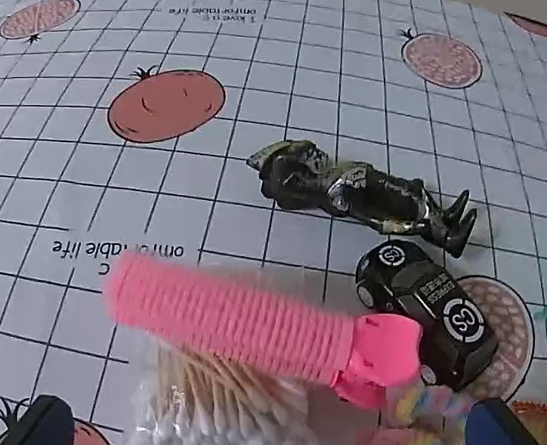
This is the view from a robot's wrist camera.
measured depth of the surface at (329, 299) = 20.4 cm
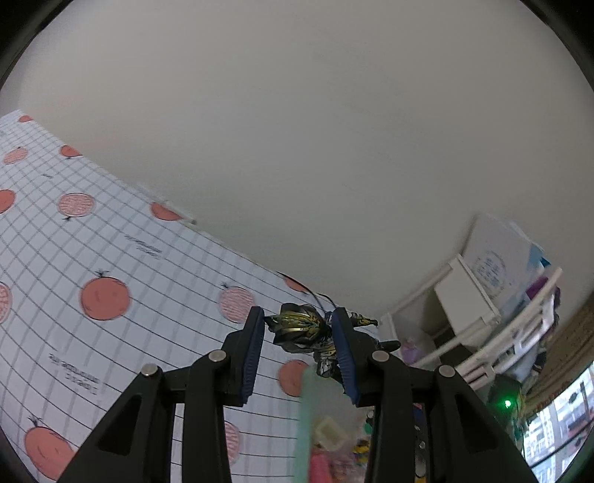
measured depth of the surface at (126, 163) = 36.3 cm
